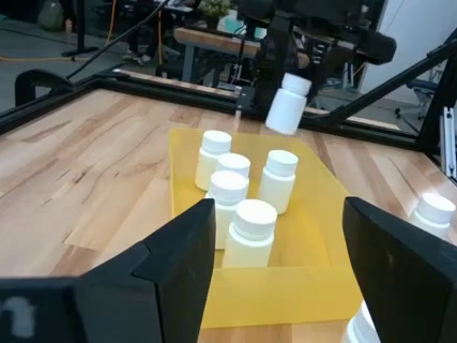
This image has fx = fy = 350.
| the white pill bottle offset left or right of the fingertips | 30 mm to the right |
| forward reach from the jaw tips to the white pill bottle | 320 mm |
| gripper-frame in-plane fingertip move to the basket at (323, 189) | 74 mm to the right and 124 mm down |
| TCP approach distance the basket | 275 mm |
